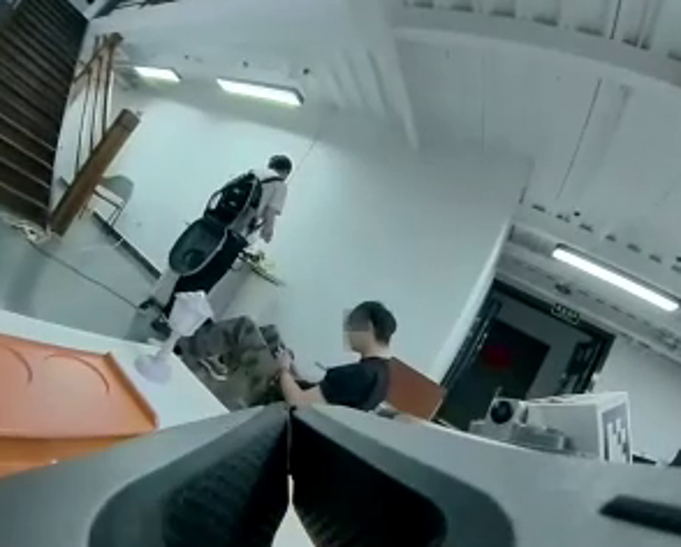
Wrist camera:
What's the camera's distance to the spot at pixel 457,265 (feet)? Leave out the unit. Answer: 8.5
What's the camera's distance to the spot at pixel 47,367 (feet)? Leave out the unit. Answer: 1.0
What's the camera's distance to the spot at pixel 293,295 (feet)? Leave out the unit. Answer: 9.2
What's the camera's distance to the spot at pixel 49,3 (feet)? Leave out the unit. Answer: 10.5
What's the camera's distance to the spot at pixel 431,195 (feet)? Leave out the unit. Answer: 9.2
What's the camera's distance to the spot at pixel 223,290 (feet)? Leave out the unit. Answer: 8.7
